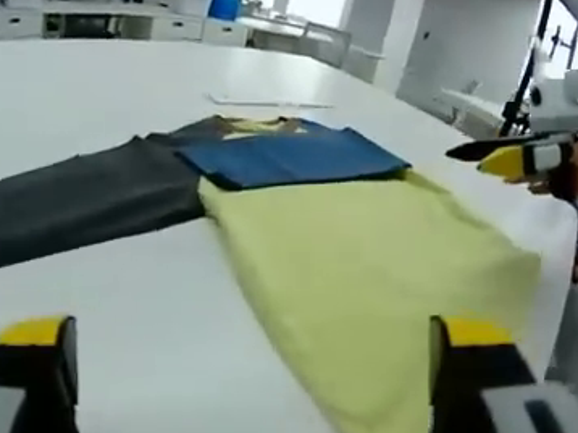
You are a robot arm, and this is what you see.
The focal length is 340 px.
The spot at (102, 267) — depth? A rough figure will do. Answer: 206 mm
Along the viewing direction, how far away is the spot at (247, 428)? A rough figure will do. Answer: 152 mm
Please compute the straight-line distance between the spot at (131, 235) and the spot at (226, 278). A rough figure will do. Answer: 82 mm
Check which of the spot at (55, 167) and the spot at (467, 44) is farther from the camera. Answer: The spot at (467, 44)
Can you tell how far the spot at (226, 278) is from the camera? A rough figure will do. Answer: 235 mm
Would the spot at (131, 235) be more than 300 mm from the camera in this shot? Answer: No
